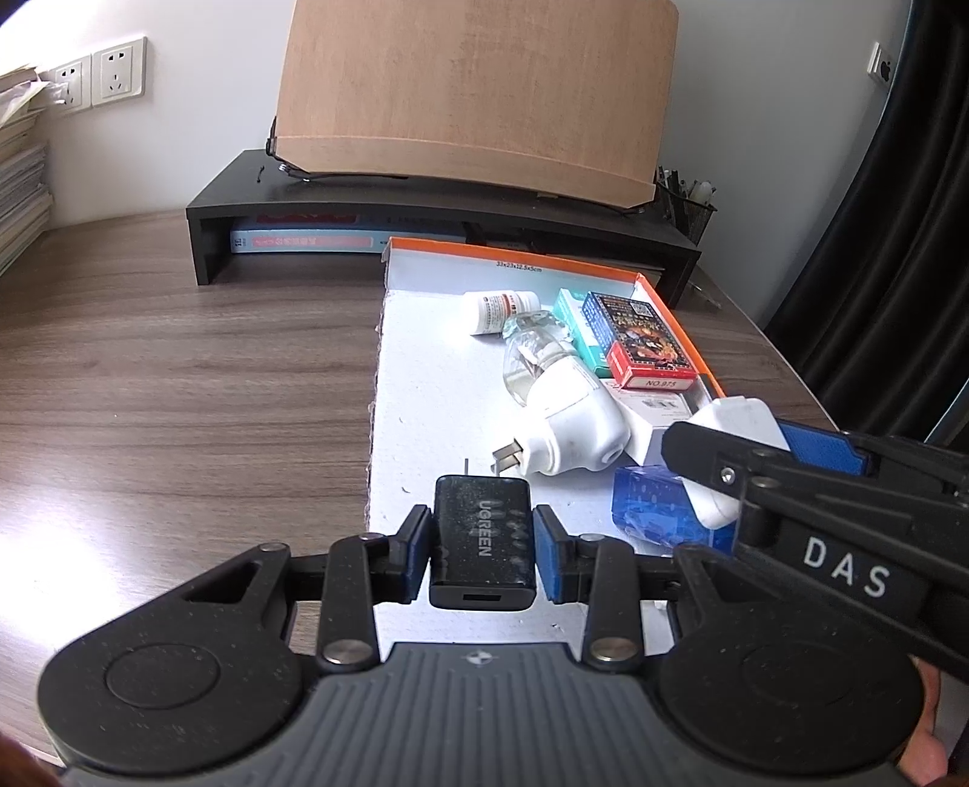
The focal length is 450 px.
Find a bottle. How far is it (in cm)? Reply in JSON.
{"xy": [486, 312], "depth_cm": 31.8}
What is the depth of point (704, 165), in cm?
54.5
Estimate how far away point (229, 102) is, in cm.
37.2
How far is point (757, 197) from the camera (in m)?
0.593
